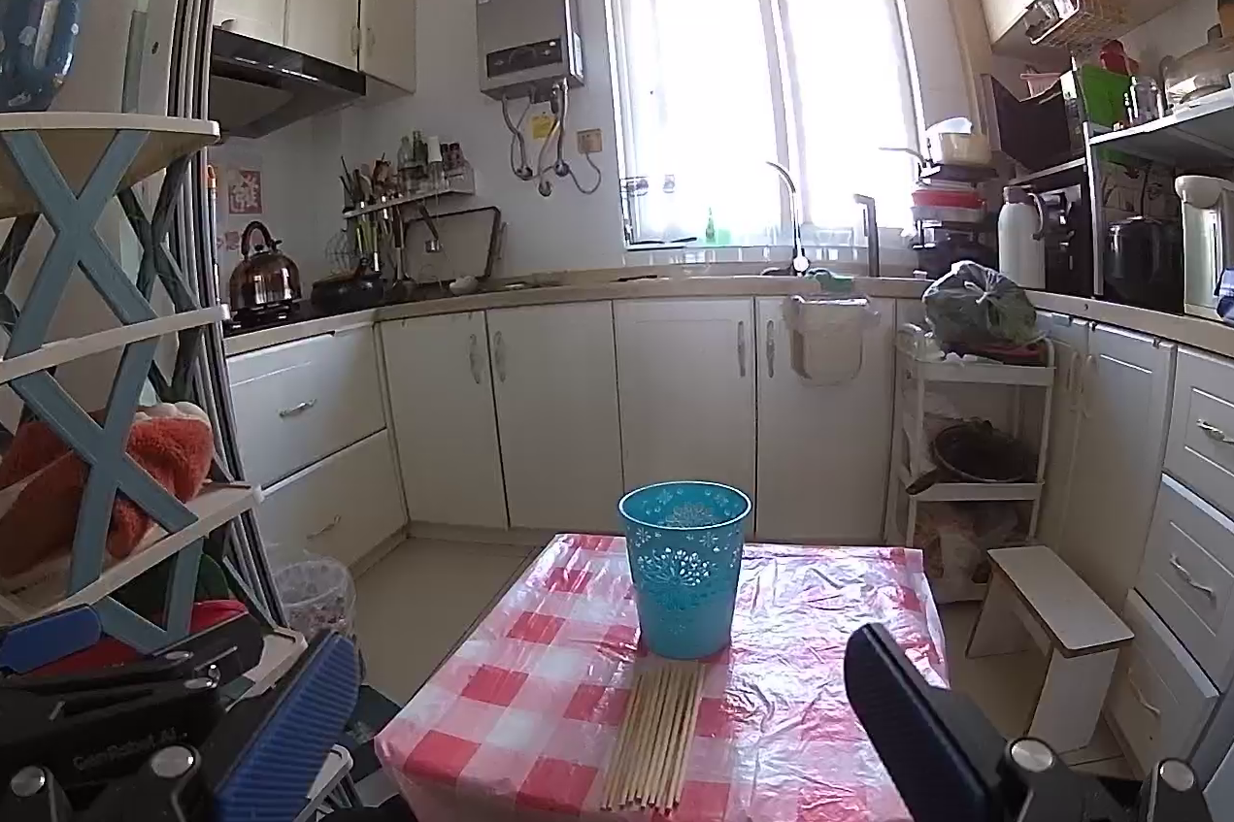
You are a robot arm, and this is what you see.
What's the physical length of the teal cut-out basket?
A: 60 mm
B: 192 mm
C: 34 mm
D: 107 mm
B

Can you estimate how wide the teal cut-out basket actually is?
A: 105 mm
B: 71 mm
A

Along the viewing direction, how far away is the kettle at [264, 279]?
A: 10856 mm
B: 2866 mm
C: 5578 mm
D: 1473 mm
D

